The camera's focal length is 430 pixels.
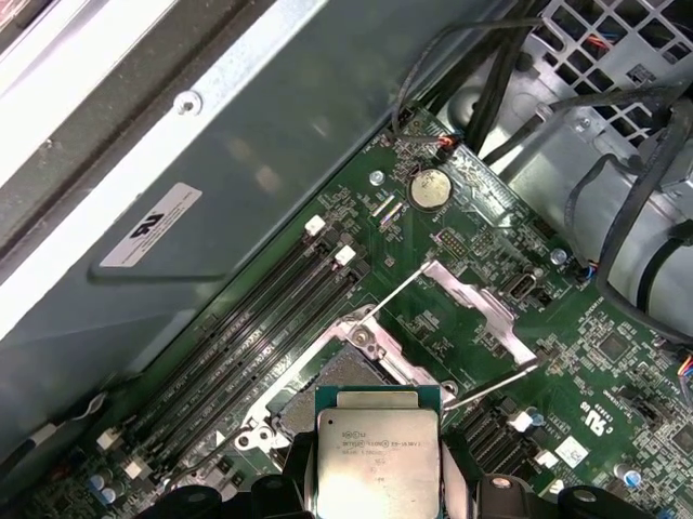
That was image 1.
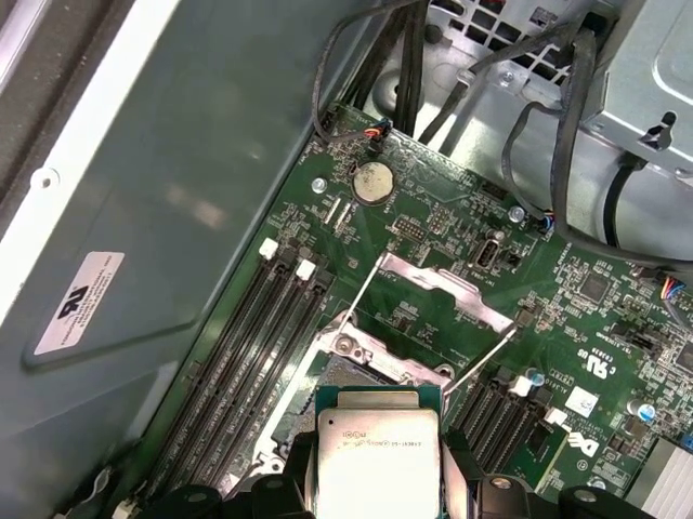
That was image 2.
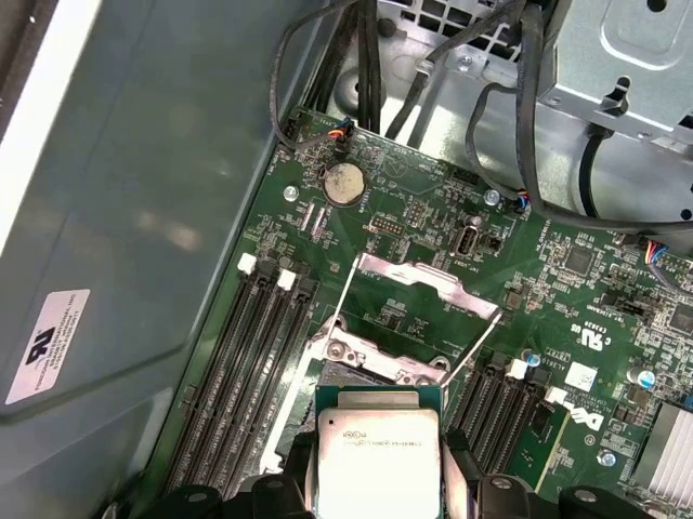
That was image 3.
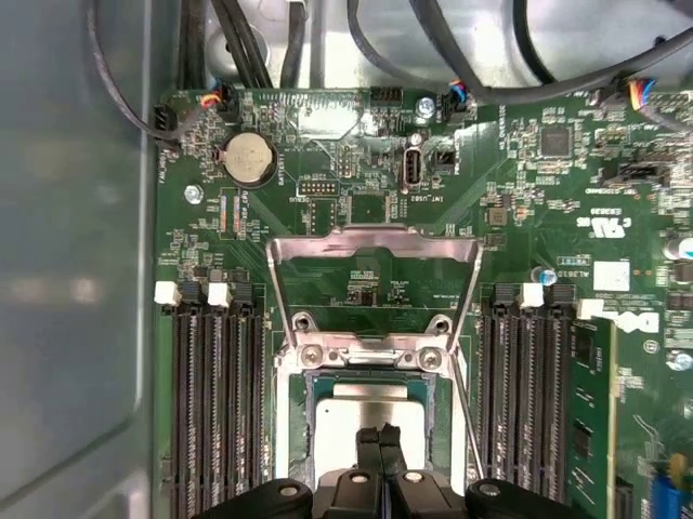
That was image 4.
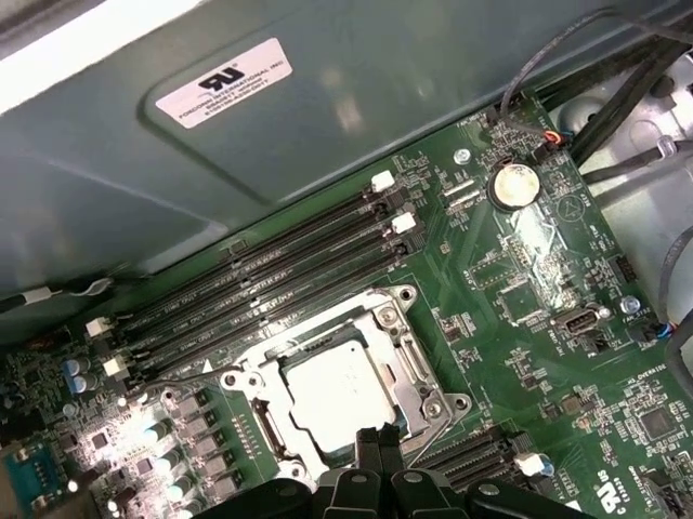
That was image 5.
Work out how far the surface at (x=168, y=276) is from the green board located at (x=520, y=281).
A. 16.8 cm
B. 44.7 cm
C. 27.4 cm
A.

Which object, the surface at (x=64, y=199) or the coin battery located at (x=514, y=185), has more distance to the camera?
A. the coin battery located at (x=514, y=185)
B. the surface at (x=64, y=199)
A.

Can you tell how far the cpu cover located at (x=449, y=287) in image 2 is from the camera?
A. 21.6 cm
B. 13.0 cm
A.

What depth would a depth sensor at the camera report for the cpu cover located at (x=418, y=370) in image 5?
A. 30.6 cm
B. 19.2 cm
B.

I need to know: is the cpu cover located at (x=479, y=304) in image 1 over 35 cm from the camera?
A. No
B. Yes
A.

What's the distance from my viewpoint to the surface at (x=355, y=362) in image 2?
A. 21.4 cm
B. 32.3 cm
A.

